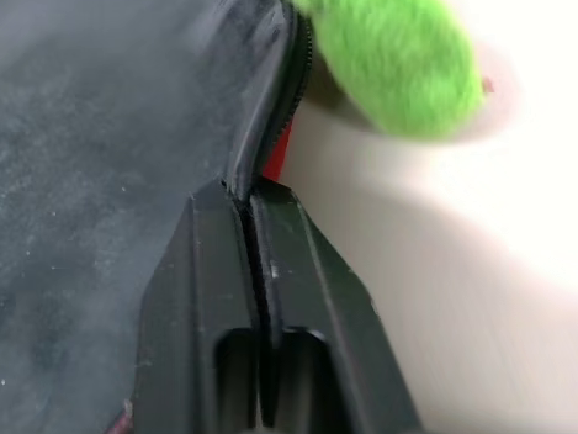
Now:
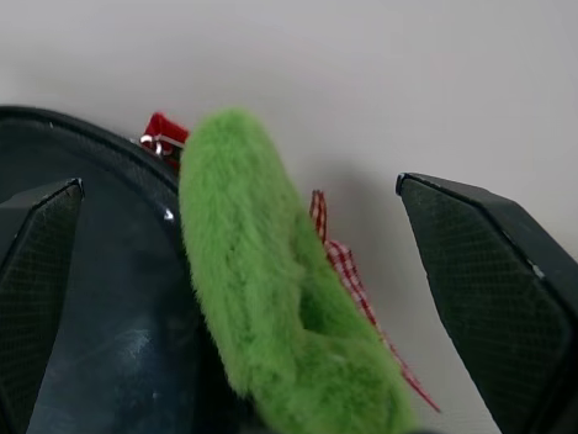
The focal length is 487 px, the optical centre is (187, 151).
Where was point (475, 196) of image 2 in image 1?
on the gripper
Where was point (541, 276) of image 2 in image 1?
on the gripper
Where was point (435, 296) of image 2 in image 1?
on the gripper
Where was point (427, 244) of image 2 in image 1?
on the gripper
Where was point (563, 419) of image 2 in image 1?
on the gripper
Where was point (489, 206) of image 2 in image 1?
on the gripper
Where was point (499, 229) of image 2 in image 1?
on the gripper
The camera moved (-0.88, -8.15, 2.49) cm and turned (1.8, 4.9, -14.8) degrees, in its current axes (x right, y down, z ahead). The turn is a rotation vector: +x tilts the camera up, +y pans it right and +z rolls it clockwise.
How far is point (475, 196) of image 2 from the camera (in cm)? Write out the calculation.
In image 1: it moves with the camera, so can't triangulate
Estimated depth: about 8.0 cm
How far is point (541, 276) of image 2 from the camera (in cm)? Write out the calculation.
In image 1: it moves with the camera, so can't triangulate
Estimated depth: about 6.3 cm
